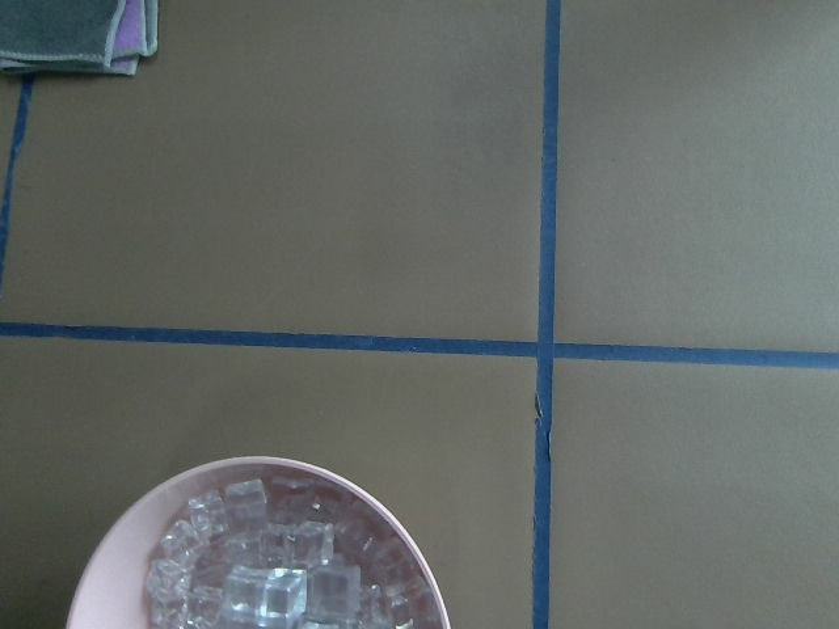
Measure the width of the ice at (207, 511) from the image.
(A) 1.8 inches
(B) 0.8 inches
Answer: (B) 0.8 inches
